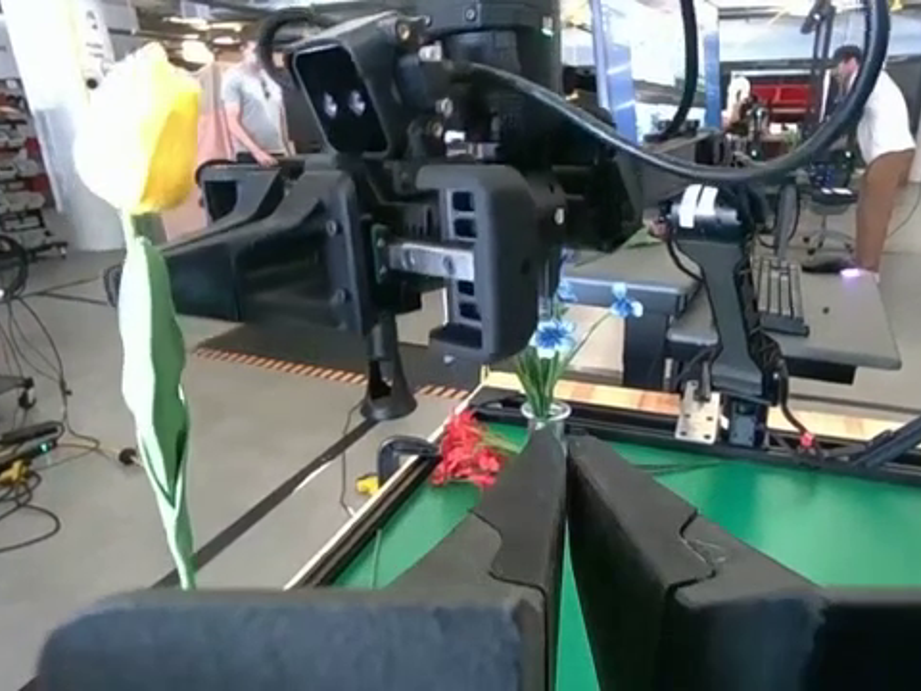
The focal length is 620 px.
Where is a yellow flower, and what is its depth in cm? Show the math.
Pixel: (135, 142)
Edge pixels: (128, 211), (145, 47)
Size in pixels = sqrt((145 - 128)^2 + (211 - 47)^2) = 165 px
Actual size: about 4.7 cm
Depth = focal length * actual size / size in pixels = 620 * 4.7 / 165 = 17.7 cm
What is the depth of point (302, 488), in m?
2.309
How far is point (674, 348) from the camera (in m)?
1.095
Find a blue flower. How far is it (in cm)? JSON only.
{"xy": [626, 308], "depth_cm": 56.8}
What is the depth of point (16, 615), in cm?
174.6
